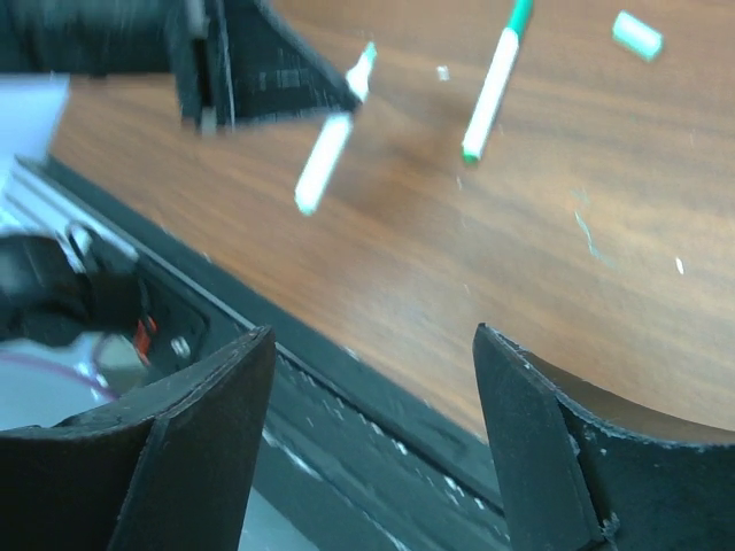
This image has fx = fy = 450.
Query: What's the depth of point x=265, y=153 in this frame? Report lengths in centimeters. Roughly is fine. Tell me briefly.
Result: Looking through the camera, point x=265, y=153 is about 41 cm away.
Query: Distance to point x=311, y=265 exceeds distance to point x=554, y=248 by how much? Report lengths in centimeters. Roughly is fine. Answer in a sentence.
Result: The depth offset of point x=311, y=265 relative to point x=554, y=248 is 8 cm.
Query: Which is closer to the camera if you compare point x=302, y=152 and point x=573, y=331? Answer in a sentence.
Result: Between point x=302, y=152 and point x=573, y=331, the one closer to the camera is point x=573, y=331.
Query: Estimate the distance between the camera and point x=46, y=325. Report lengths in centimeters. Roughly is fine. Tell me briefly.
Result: Point x=46, y=325 has a depth from the camera of 34 cm.
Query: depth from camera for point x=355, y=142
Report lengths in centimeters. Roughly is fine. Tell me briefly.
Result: In camera coordinates, point x=355, y=142 has a depth of 37 cm.
